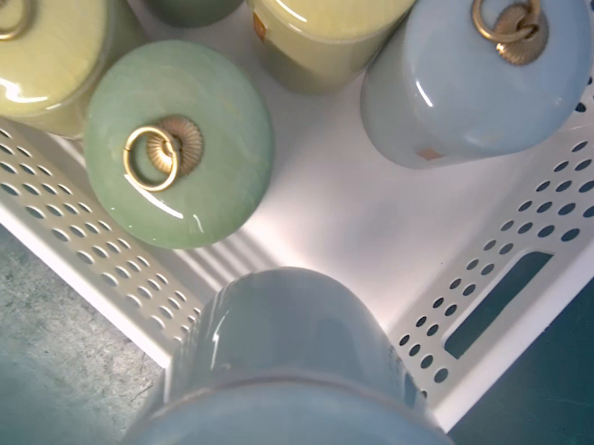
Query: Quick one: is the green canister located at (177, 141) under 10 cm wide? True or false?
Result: true
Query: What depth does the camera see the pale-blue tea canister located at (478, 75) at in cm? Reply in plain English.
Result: Somewhere near 15.3 cm.
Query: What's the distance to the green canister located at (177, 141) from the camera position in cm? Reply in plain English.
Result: Around 14.3 cm.
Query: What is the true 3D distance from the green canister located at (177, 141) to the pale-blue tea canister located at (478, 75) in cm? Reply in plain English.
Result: approx 12.2 cm
